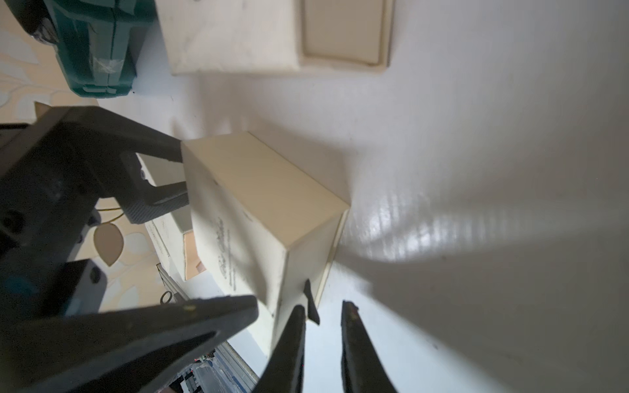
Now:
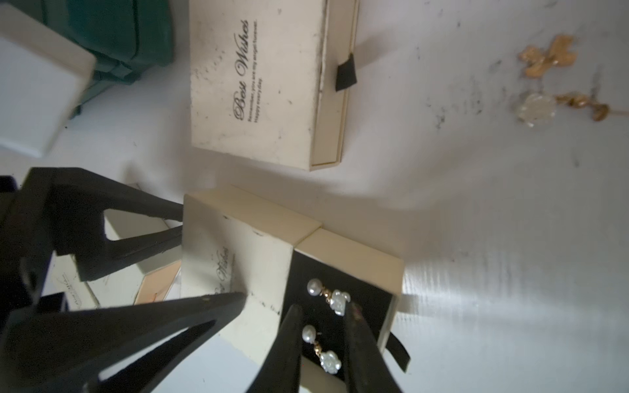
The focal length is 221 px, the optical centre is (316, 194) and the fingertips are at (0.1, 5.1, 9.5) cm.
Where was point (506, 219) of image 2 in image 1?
out of view
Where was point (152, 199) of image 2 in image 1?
[169, 141]
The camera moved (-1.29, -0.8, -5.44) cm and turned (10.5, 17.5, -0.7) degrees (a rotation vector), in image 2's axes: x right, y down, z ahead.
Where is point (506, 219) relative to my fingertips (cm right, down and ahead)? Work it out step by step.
In image 1: out of view, so can't triangulate
Estimated depth: about 9.8 cm
Right of the camera = (x - centre x) * depth / focal length = (506 - 316) * 9.8 / 221 = 8.4 cm
Down from the camera = (y - centre y) * depth / focal length = (219 - 194) * 9.8 / 221 = 1.1 cm
From the fingertips = (right, down, depth) - fingertips = (8.4, 1.1, 9.8) - (0.1, 5.1, 9.5) = (8.3, -4.0, 0.3) cm
Is that point where the fingertips would close? no
